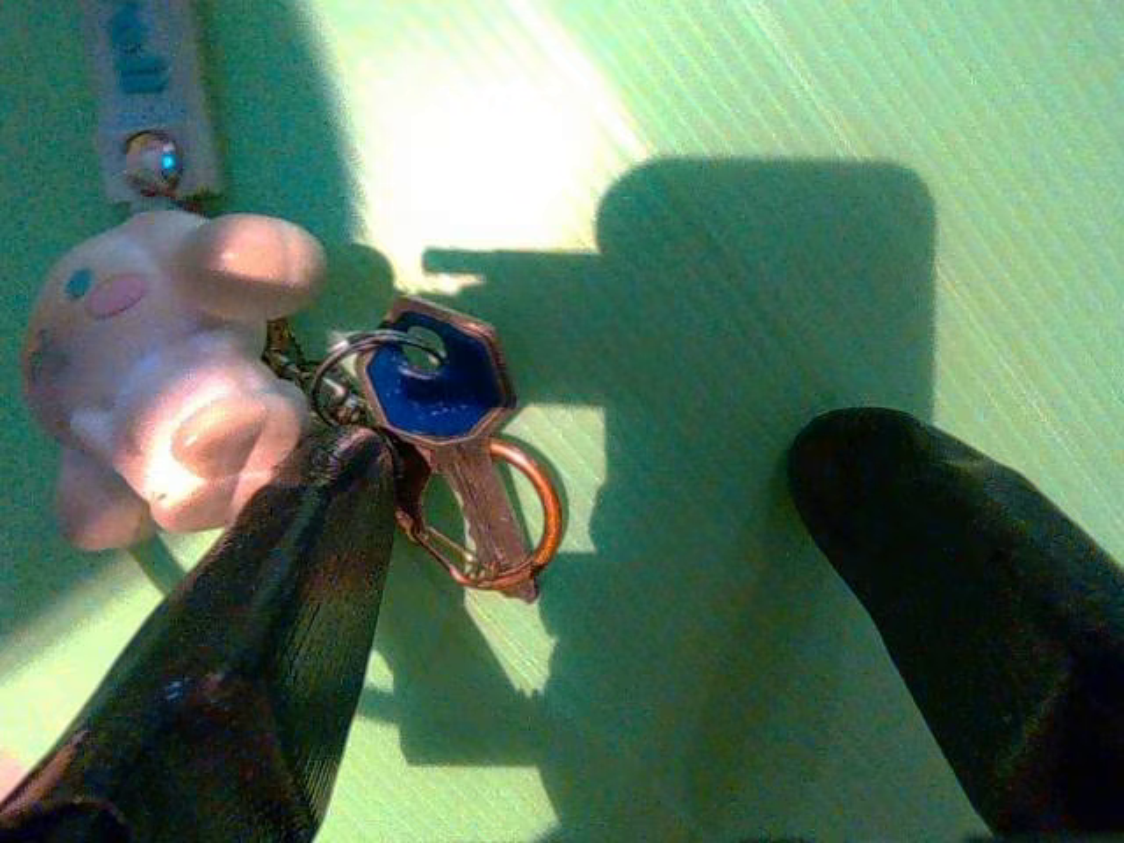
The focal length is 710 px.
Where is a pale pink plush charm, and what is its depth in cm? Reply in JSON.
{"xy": [151, 362], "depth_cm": 7.8}
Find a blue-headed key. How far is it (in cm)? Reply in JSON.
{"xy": [438, 392], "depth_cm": 10.0}
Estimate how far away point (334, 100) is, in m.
0.097
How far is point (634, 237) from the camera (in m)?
0.101
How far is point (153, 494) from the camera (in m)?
0.077
